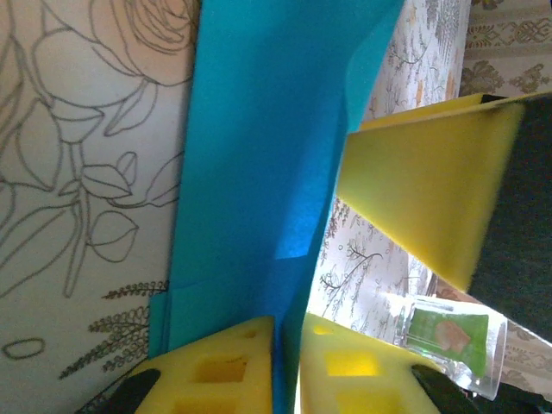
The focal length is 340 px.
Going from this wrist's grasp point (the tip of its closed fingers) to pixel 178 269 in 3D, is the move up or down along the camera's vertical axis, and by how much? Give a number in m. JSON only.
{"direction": "up", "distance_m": 0.021}

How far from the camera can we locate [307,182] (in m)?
0.104

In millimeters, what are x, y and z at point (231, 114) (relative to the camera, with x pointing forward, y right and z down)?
(78, -11, -22)

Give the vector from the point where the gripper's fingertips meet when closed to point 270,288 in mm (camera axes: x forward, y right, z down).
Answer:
(4, -4, -11)

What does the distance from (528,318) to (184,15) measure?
0.087 meters

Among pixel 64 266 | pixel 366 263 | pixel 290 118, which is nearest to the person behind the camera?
pixel 64 266

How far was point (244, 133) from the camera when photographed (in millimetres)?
83

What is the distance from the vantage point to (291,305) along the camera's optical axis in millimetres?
95

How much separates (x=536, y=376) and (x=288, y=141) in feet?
2.296

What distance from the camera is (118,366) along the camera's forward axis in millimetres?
65

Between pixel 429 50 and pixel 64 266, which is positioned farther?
pixel 429 50

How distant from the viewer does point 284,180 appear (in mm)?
98

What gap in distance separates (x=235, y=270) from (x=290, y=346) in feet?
0.077

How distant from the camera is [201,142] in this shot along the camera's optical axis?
7.3 centimetres

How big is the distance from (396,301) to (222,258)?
275 mm

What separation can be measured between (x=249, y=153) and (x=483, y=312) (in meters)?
0.323

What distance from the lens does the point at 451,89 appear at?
0.437 meters

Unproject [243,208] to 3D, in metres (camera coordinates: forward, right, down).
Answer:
(0.087, -0.009, 0.000)

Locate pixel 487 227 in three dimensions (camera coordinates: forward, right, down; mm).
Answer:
(60, 38, 4)

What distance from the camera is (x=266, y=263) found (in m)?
0.097

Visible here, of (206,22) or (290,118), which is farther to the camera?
(290,118)

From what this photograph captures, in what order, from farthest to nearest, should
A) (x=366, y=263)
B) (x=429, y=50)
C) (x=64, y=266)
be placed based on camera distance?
(x=429, y=50)
(x=366, y=263)
(x=64, y=266)

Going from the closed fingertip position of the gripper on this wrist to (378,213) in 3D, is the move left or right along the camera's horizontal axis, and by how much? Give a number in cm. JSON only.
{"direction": "right", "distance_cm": 2.0}

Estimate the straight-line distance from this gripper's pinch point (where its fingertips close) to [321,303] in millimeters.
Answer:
61

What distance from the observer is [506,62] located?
0.515 m

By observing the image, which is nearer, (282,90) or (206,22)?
(206,22)
